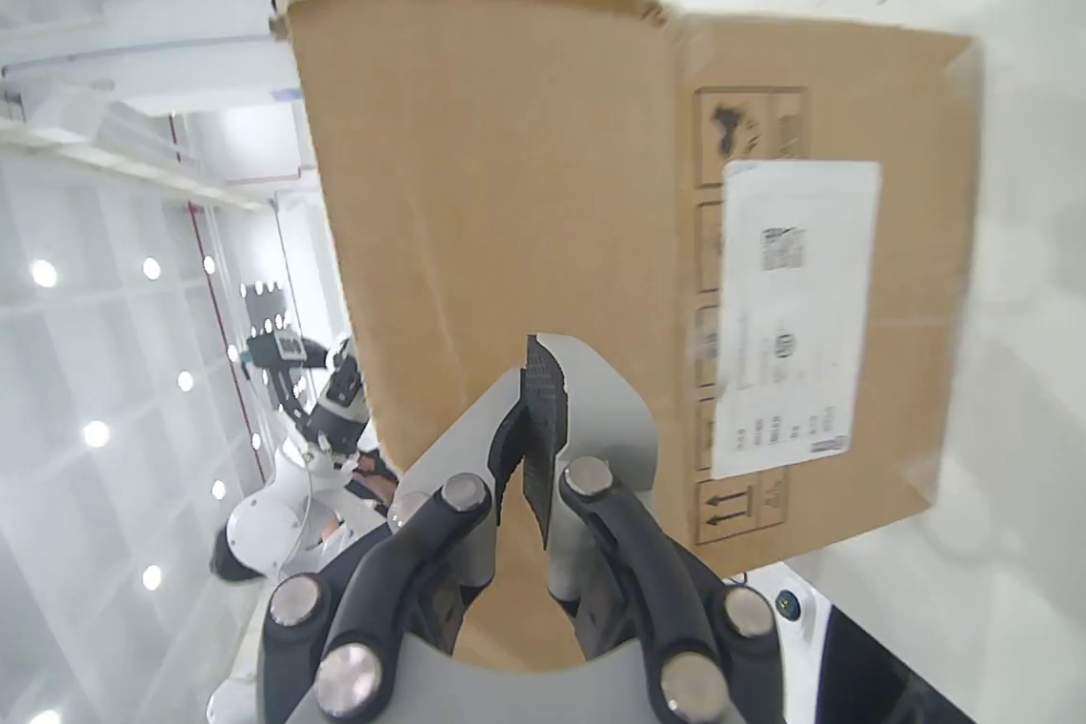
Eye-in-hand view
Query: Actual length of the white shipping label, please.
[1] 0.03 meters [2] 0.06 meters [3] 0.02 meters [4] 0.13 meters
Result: [4] 0.13 meters
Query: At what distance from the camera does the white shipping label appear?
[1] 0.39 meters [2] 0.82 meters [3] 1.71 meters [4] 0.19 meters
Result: [4] 0.19 meters
